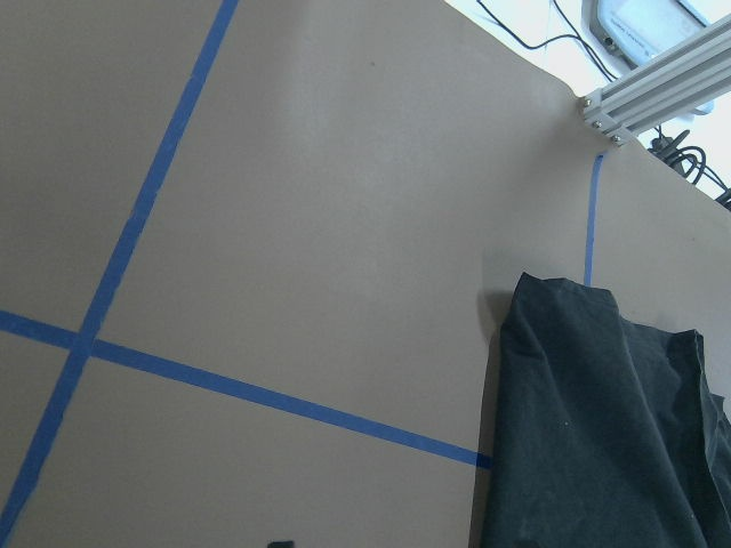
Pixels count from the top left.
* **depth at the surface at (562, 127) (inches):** 22
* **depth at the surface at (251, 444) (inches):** 13
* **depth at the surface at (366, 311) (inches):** 15
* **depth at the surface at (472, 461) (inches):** 16
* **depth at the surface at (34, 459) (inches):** 11
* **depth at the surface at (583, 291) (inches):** 18
